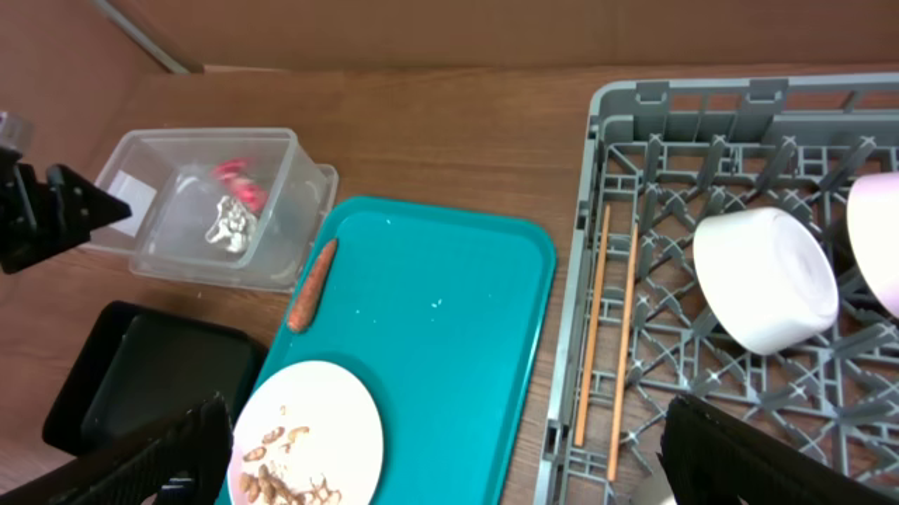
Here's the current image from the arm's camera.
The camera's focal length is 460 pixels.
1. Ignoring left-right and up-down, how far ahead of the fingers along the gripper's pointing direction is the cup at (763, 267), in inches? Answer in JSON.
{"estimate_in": 8.7}
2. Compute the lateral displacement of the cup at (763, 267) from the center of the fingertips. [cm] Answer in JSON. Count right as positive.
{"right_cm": 22.8}
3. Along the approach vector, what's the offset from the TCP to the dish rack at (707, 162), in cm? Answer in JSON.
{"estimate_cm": 36.3}
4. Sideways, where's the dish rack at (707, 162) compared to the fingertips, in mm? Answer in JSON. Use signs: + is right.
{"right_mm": 250}
